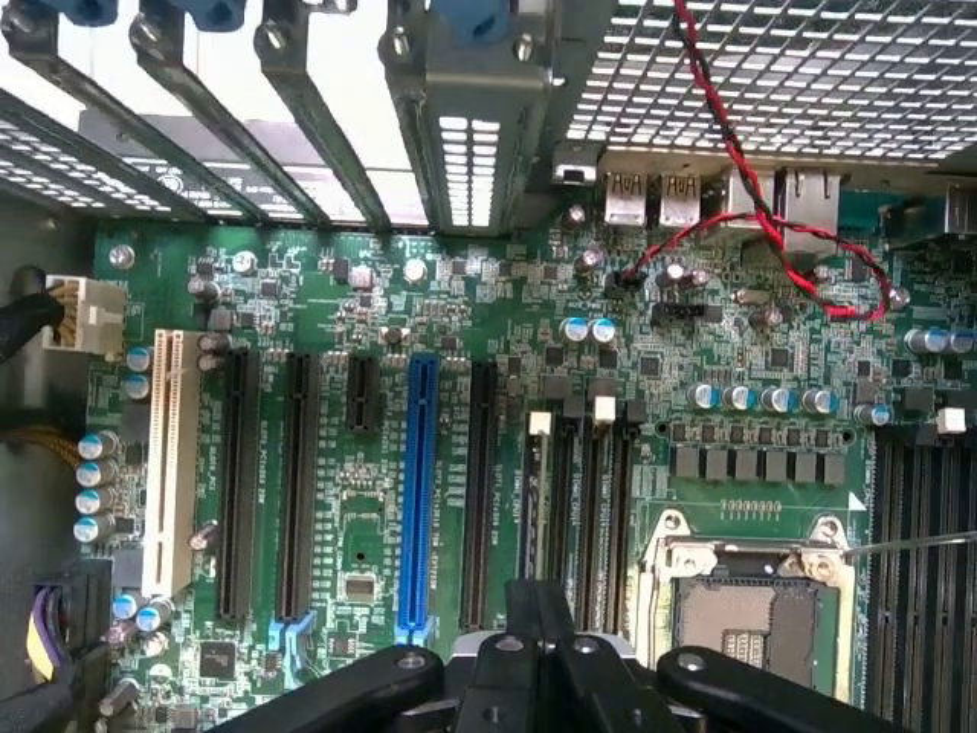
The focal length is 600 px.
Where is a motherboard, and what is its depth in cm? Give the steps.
Location: (354, 431)
Endpoints: (79, 477), (875, 446)
Size in pixels = √((875 - 79)² + (477 - 446)²) = 797 px
True size ≈ 27.3 cm
Distance = focal length · true size / size in pixels = 600 · 27.3 / 797 = 20.6 cm
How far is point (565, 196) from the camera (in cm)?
20.4
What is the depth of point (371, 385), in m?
0.202
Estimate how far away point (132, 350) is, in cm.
19.8
